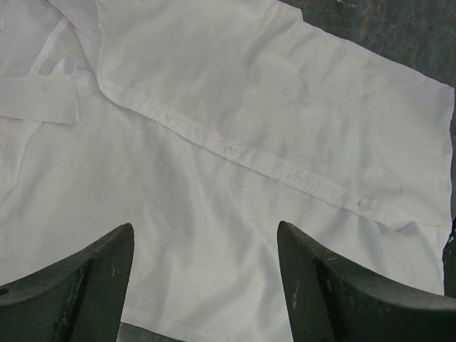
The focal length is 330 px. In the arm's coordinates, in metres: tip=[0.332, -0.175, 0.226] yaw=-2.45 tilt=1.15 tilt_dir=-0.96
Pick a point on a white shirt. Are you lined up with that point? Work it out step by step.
White shirt: at (192, 114)
Going straight down, the gripper lands at: (170, 257)
Error right in the image ≈ 0.021 m
Error up in the image ≈ 0.165 m
Image right, in the arm's axes = (cos(yaw), sin(yaw)) = (cos(-2.45), sin(-2.45)) = (-0.770, -0.638)
Image up, in the arm's axes = (-sin(yaw), cos(yaw)) = (0.638, -0.770)
Move = error right × image right + error up × image up = 0.021 × (-0.770, -0.638) + 0.165 × (0.638, -0.770) = (0.089, -0.140) m
Target = tip + move = (0.332, -0.175) + (0.089, -0.140) = (0.421, -0.315) m
Distance to move = √(0.089² + (-0.140)²) = 0.166 m
Lined up (within 0.02 m)? 0.166 ≥ 0.02, so no
